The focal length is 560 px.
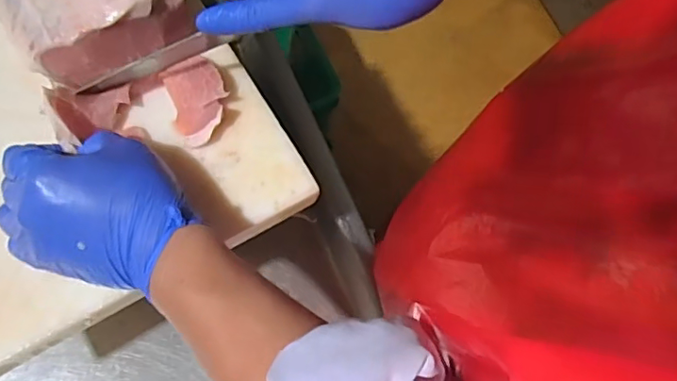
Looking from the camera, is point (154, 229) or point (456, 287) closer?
point (456, 287)

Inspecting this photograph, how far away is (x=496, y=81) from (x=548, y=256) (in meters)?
1.491

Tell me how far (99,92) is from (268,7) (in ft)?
0.518

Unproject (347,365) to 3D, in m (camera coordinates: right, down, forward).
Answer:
(0.004, 0.081, 0.258)

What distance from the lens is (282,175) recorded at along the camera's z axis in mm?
406

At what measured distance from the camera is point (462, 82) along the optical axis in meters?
1.621

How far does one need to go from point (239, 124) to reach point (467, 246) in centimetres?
20.3

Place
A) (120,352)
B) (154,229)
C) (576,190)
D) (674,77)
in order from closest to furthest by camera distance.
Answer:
(674,77) < (576,190) < (154,229) < (120,352)

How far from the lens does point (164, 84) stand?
42.3cm

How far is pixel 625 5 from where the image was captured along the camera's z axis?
0.928 ft

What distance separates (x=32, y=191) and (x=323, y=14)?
0.195 m

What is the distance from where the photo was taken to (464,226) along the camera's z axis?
309 millimetres

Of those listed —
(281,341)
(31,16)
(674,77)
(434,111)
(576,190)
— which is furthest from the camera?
(434,111)

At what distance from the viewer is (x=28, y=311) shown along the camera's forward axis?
36.0 cm

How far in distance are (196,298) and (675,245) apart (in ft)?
0.745

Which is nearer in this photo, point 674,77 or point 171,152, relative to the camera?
point 674,77

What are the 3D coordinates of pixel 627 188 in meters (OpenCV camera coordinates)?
(0.115, -0.001, 0.222)

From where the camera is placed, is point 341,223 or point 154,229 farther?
point 341,223

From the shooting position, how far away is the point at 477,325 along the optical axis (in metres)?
0.259

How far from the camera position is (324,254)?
57.2 centimetres

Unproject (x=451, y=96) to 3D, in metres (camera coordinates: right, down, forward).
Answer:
(0.329, -0.274, 1.621)

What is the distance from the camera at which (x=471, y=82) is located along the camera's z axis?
5.343ft

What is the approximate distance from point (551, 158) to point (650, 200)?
0.070m
